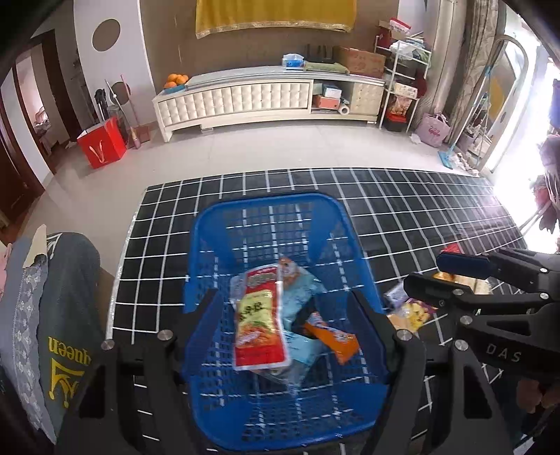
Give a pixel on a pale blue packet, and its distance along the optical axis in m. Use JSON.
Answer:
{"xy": [301, 291], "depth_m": 0.279}

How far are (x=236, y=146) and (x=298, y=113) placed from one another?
1.761 ft

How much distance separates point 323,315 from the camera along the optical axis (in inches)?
11.37

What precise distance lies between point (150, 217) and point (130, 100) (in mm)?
1719

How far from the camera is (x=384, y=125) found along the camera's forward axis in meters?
1.494

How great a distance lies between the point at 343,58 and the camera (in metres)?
1.149

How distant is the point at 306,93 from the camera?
1.274m

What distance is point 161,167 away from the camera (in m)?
1.203

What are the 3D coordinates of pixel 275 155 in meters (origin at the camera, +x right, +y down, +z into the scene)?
(-0.049, -0.481, 1.234)

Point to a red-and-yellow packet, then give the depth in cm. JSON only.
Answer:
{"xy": [259, 322], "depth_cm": 24.0}

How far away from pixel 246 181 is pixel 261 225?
0.169 metres

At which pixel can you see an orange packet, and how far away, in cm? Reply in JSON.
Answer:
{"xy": [333, 338], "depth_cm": 21.3}

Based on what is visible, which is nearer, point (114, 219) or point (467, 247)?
point (467, 247)

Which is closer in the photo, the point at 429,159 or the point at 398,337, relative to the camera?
the point at 398,337

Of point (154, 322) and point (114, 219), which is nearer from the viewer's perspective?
point (154, 322)

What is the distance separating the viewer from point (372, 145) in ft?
4.414

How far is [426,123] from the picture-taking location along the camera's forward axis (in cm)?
133.1

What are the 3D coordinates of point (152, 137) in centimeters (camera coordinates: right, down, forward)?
(-113.4, -84.7, 146.3)

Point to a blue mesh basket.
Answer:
(277, 224)

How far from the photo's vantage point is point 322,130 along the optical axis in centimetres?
141.5

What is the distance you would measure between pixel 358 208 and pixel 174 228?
36.7 cm
